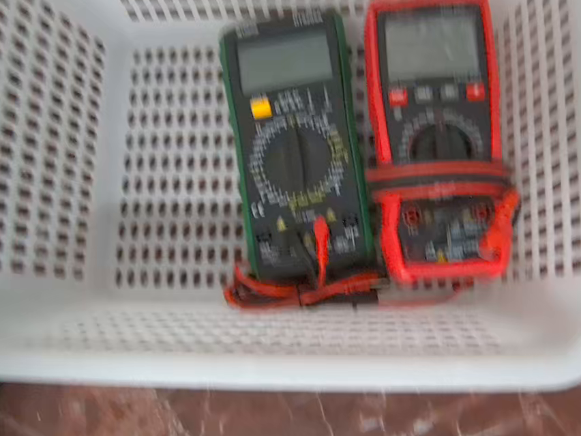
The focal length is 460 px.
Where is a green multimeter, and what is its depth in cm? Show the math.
Position in the image: (281, 56)
Edges: (279, 18), (312, 258)
Apparent size = √((312 - 279)² + (258 - 18)²) = 242 px
Physical size ≈ 15.9 cm
Distance = focal length × physical size / apparent size = 460 × 15.9 / 242 = 30.2 cm
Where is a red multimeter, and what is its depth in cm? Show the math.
Position in the image: (440, 181)
Edges: (376, 147), (499, 128)
Apparent size = √((499 - 376)² + (147 - 128)²) = 124 px
Physical size ≈ 7.4 cm
Distance = focal length × physical size / apparent size = 460 × 7.4 / 124 = 27.5 cm
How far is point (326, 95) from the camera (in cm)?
30.7
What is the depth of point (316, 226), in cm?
28.3
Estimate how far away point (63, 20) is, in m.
0.317
